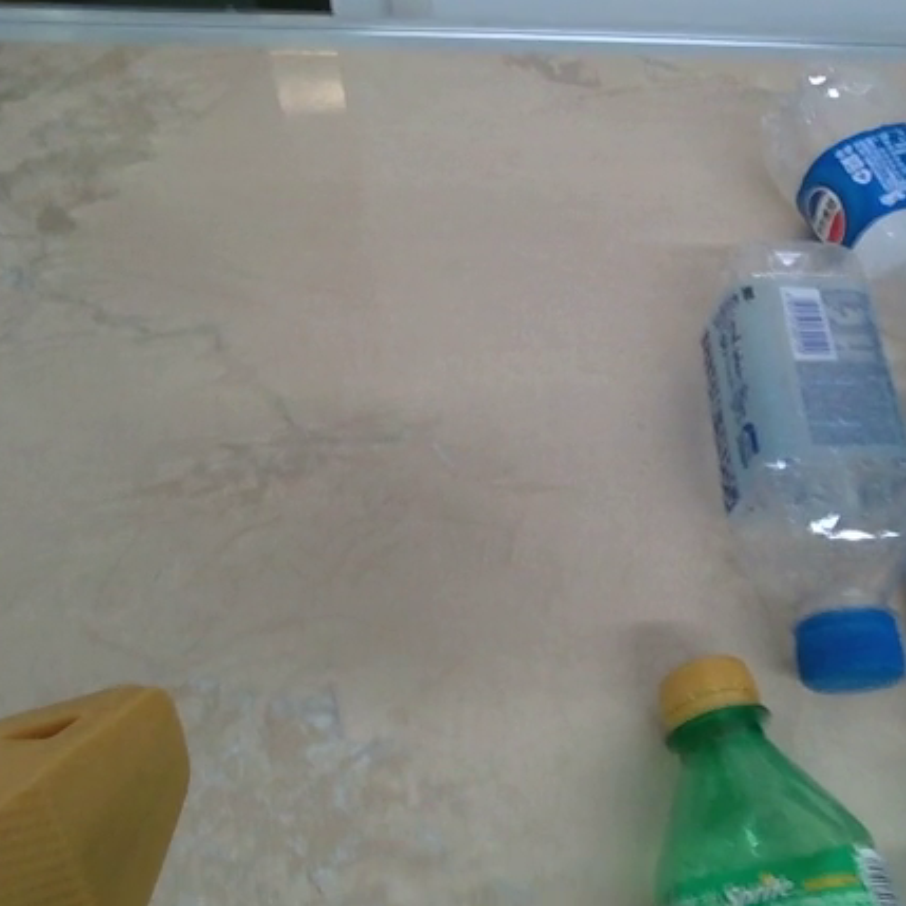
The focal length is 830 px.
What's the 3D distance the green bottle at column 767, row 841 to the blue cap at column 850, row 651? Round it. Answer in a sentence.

The estimated distance from the blue cap at column 850, row 651 to the green bottle at column 767, row 841 is 6 centimeters.

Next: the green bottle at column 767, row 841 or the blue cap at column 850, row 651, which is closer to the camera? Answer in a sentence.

In the comparison between the green bottle at column 767, row 841 and the blue cap at column 850, row 651, the closer to the camera is the green bottle.

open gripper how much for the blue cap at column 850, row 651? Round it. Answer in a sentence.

A gripper closing on the blue cap at column 850, row 651 needs an opening of about 3 centimeters.

